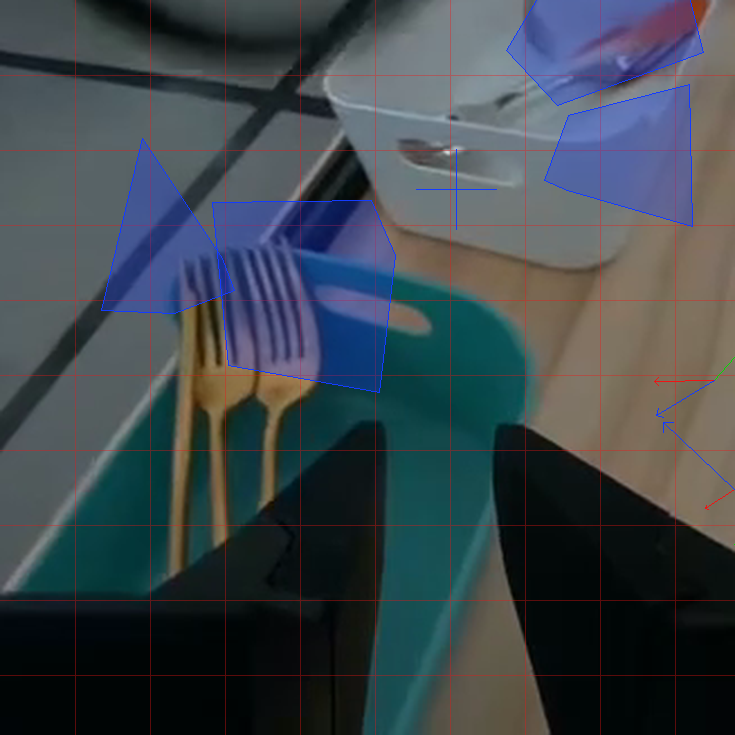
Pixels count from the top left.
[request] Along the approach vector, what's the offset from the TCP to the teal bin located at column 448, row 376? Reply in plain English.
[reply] That'd be 142 mm.
